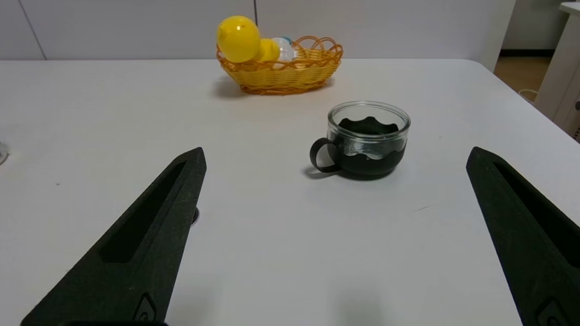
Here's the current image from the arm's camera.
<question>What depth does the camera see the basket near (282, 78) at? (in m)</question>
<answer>0.482</answer>
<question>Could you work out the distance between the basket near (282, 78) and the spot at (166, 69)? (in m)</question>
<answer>0.230</answer>
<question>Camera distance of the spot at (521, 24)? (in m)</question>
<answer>2.677</answer>
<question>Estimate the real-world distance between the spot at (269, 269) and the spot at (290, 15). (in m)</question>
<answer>0.481</answer>
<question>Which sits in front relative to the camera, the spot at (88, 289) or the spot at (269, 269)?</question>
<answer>spot at (88, 289)</answer>
